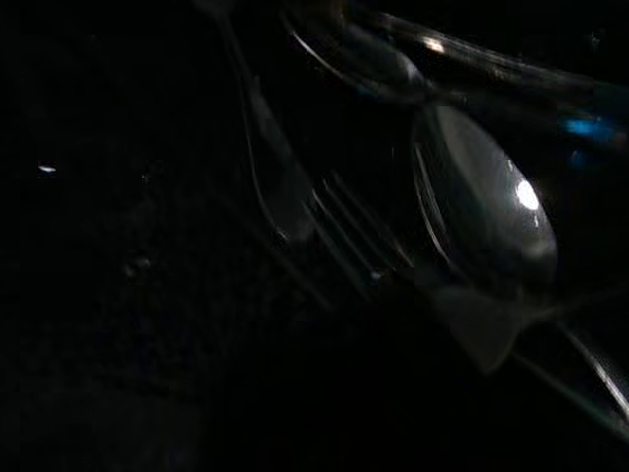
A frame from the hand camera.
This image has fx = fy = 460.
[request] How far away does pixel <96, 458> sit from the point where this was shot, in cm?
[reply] 10.2 cm.
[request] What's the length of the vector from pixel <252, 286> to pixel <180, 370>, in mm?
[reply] 26 mm.
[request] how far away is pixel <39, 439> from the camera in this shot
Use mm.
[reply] 106 mm.
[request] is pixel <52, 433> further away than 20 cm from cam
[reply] No.
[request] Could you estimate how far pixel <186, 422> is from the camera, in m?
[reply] 0.103 m.
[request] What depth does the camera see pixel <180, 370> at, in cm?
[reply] 10.7 cm.
